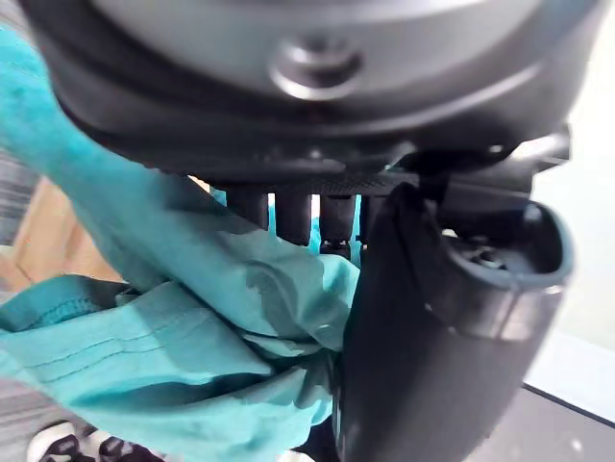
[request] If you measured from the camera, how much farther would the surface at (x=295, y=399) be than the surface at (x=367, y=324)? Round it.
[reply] ~3 cm
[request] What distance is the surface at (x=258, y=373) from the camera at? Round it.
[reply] ~9 cm
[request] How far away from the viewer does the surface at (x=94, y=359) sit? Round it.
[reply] ~8 cm
